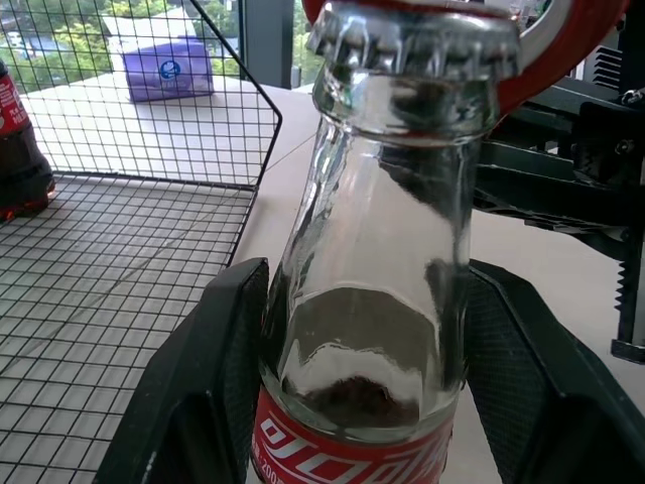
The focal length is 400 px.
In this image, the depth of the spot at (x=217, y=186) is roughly 351 mm.
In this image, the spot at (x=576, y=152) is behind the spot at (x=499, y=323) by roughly 29 mm.
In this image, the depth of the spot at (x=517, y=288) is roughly 75 mm.
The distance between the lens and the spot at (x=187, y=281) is 256 mm.
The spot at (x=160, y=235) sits 296 mm from the camera.
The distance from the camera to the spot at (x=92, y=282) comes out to 251 mm.
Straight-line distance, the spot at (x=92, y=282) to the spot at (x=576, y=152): 262 mm.
